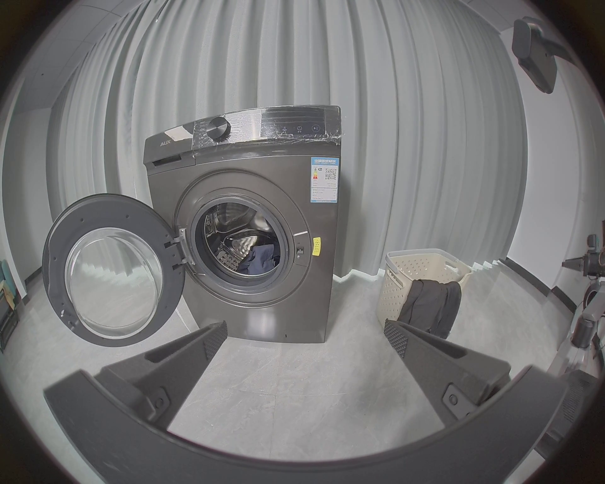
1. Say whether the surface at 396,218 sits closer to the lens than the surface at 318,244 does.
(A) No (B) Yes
A
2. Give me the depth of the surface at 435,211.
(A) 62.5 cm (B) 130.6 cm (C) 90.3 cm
C
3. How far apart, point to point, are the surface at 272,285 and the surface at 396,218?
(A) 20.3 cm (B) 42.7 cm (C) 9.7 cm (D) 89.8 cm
D
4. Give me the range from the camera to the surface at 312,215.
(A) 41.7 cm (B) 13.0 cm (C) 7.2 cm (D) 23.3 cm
A
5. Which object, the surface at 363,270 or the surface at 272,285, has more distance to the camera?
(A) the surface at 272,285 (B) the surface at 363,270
B
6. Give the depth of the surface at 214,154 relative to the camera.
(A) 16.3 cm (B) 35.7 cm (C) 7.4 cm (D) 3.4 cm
B
